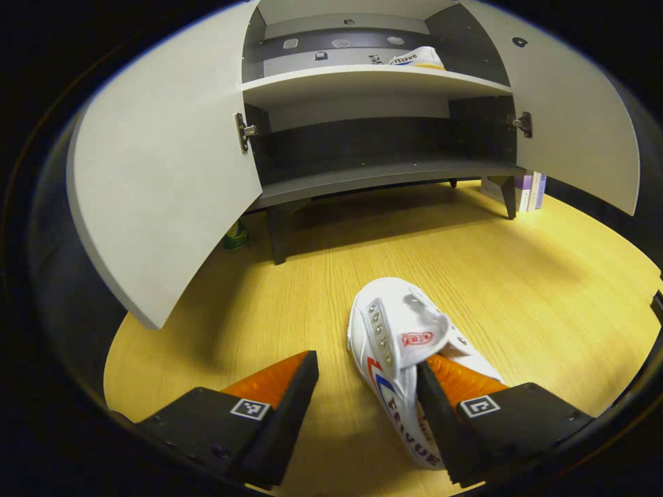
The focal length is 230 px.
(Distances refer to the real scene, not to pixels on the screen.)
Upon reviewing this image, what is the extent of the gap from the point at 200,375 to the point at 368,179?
1.140 feet

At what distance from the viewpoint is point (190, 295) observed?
32.0 cm

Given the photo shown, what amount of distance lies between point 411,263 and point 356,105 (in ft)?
1.511

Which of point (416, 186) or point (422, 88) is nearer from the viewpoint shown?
point (422, 88)

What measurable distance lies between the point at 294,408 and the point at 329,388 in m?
0.098

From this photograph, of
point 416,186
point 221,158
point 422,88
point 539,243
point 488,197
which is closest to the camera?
point 221,158

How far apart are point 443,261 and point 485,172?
179 millimetres

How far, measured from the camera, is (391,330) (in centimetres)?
14.4

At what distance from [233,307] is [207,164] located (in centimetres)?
21.7

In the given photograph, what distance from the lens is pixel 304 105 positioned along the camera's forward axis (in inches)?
17.51

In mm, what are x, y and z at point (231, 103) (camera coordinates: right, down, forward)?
(-126, -191, 187)

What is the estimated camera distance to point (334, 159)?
1.600 ft

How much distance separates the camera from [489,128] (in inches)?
12.31

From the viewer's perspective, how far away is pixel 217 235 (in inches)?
6.49

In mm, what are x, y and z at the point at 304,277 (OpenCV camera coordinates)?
(-40, 48, 315)

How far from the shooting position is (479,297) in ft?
0.698

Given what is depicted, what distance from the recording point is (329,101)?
440 millimetres

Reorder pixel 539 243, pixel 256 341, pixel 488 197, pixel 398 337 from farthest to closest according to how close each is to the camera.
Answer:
pixel 488 197, pixel 539 243, pixel 256 341, pixel 398 337

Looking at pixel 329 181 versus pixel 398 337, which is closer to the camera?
pixel 398 337

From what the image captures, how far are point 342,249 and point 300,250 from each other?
0.255 feet

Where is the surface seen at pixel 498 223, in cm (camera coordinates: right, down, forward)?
(33.1, -5.9, 34.6)

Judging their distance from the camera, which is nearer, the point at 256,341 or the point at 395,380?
the point at 395,380

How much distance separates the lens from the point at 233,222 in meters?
0.197
